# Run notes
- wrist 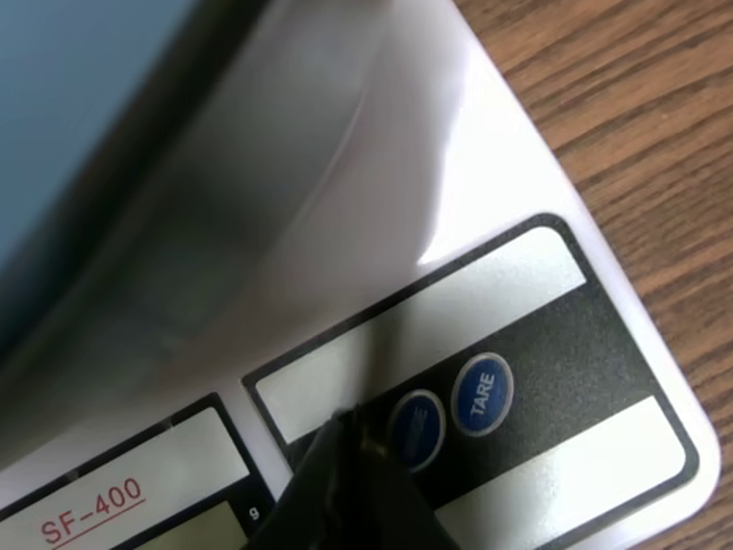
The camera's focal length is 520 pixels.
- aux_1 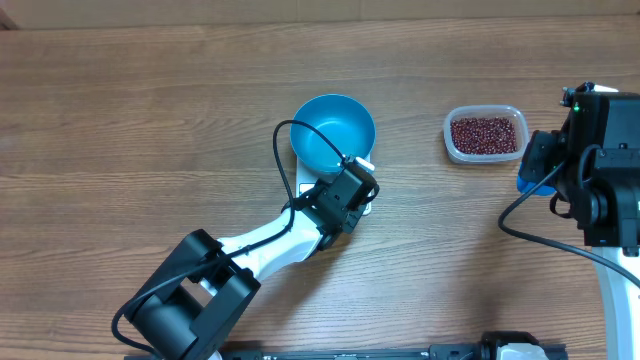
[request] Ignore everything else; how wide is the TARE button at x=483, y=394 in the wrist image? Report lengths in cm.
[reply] 1.1 cm
